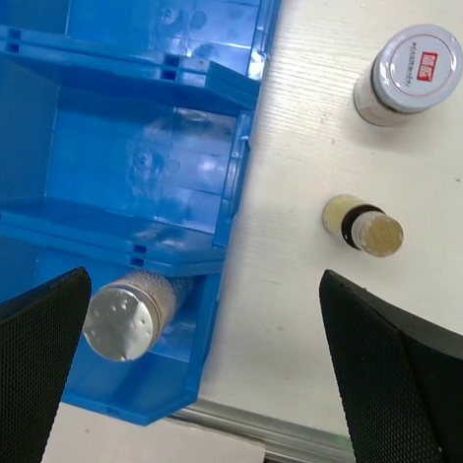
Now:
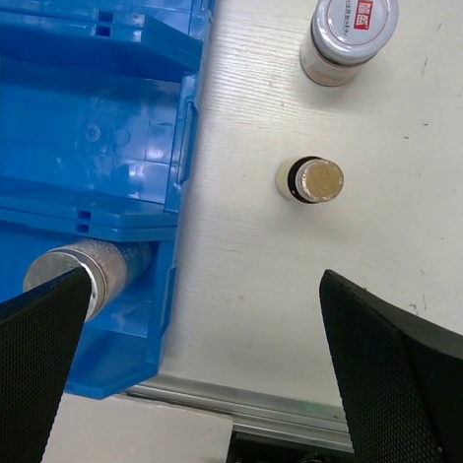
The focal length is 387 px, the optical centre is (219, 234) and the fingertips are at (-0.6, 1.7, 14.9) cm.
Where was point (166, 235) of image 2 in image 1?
[214, 269]
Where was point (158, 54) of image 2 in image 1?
[219, 96]
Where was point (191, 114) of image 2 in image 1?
[244, 151]
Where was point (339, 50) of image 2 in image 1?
[399, 100]
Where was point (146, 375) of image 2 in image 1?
[186, 402]
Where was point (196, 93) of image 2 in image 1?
[250, 130]
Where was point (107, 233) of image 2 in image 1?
[161, 268]
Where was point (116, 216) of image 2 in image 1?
[170, 252]
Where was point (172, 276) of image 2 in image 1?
[216, 306]
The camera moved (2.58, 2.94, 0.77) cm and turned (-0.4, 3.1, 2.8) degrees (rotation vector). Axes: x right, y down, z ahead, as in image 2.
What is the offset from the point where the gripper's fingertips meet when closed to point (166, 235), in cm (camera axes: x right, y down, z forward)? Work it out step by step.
In image 1: (214, 269)
Lens distortion: small
Without the rotation = (214, 269) rotated by (0.4, -3.1, -2.8) degrees = (195, 267)
Disparity in y = 267 − 235 = 32 px
Pixels from centre = 267 − 234 = 33 px
Depth = (focal length × move down − pixels from centre × move ahead) ÷ disparity = (387 × 2.94 − 33 × 0.77) ÷ 32 = (1137.78 − 25.41) ÷ 32 = 1112.37 ÷ 32 = 34.8 cm
Right of the camera = (x − centre x) × depth ÷ focal length = (166 − 219) × 34.8 ÷ 387 = -4.8 cm
Down from the camera = (y − centre y) × depth ÷ focal length = (235 − 234) × 34.8 ÷ 387 = 0.1 cm
Offset = (right, down, depth) − fingertips = (-4.8, 0.1, 34.8) − (-0.6, 1.7, 14.9) = (-4.2, -1.6, 19.9) cm
Between the fingers? no
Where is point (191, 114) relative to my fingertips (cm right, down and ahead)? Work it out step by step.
In image 1: (244, 151)
Lens distortion: small
Without the rotation = (244, 151) rotated by (0.4, -3.1, -2.8) degrees = (219, 148)
Disparity in y = 148 − 114 = 34 px
Pixels from centre = 148 − 234 = -86 px
Depth = (focal length × move down − pixels from centre × move ahead) ÷ disparity = (387 × 2.94 − (-86) × 0.77) ÷ 34 = (1137.78 − (-66.22)) ÷ 34 = 1204 ÷ 34 = 35.4 cm
Right of the camera = (x − centre x) × depth ÷ focal length = (191 − 219) × 35.4 ÷ 387 = -2.6 cm
Down from the camera = (y − centre y) × depth ÷ focal length = (114 − 234) × 35.4 ÷ 387 = -11.0 cm
Offset = (right, down, depth) − fingertips = (-2.6, -11.0, 35.4) − (-0.6, 1.7, 14.9) = (-2.0, -12.7, 20.5) cm
Between the fingers? no
